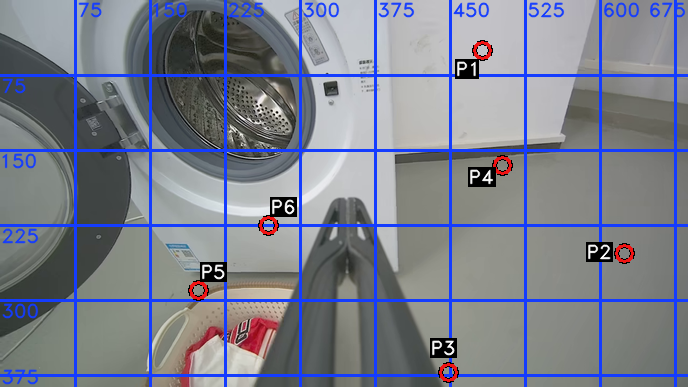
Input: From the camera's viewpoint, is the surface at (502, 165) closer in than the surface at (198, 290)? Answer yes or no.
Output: No.
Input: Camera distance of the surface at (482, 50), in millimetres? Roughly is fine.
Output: Roughly 880 millimeters from the viewpoint.
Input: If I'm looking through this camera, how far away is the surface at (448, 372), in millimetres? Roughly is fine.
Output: It's roughly 492 millimeters from the lens.
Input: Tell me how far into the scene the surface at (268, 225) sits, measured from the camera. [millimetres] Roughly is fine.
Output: That's 613 millimeters.
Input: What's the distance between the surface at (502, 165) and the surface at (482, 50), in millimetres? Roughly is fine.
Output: Approximately 430 millimeters.
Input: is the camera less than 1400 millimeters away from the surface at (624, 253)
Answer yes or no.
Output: Yes.
